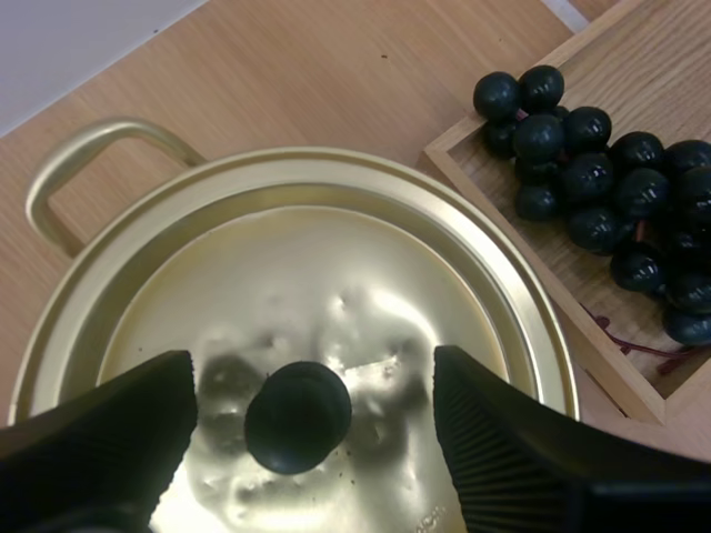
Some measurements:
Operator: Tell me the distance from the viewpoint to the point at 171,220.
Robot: 14.1 cm
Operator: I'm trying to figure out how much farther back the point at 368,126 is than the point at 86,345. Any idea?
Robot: 9.4 cm
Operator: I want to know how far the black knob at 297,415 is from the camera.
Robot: 10.5 cm
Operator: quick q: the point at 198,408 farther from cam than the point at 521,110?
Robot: No
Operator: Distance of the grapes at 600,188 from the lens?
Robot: 17.5 cm
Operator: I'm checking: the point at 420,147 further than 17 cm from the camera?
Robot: Yes
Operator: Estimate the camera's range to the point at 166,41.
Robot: 23.4 cm
